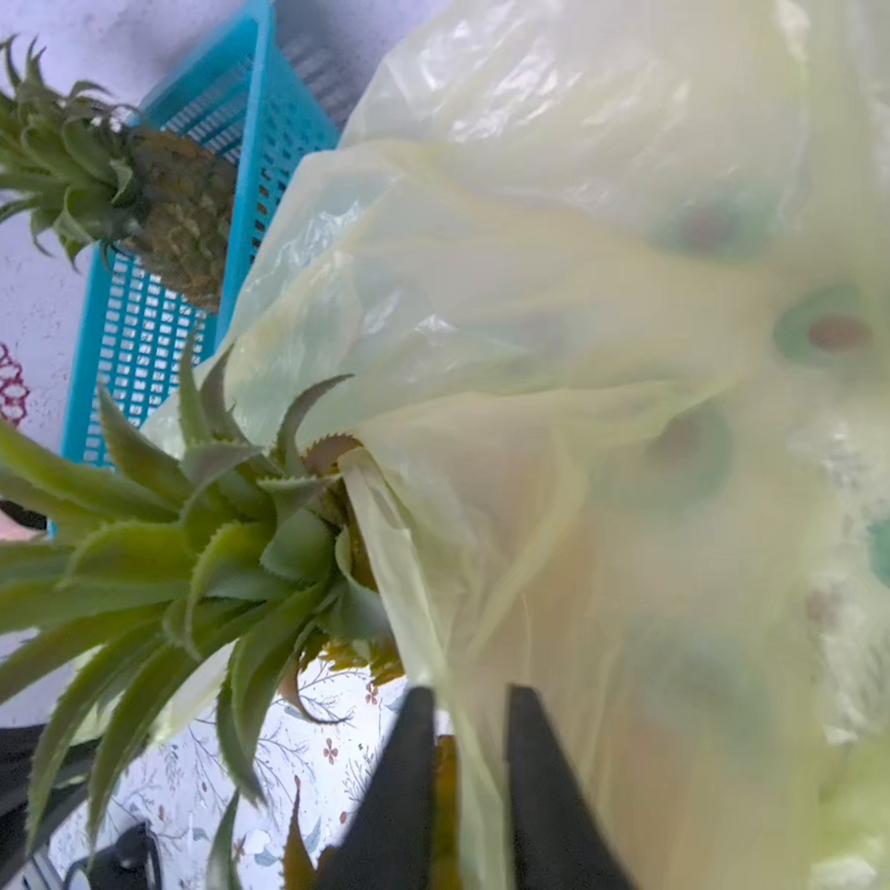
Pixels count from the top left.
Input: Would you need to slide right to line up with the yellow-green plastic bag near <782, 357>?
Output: Yes.
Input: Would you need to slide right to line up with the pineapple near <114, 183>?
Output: No.
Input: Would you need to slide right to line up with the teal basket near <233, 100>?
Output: No.
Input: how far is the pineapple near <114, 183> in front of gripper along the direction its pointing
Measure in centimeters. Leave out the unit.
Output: 24.1
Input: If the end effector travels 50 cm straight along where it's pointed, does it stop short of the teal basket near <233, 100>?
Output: No.
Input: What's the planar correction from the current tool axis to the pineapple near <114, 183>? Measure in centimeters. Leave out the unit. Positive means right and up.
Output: -20.1, 8.1
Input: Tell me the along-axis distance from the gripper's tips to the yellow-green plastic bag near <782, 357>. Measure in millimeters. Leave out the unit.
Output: 127
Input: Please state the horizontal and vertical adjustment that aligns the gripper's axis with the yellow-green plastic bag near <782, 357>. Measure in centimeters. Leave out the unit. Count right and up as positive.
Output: 12.0, 2.6
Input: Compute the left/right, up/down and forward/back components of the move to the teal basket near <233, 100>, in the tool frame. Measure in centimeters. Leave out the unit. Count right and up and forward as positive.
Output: -18.4, 13.1, 37.7
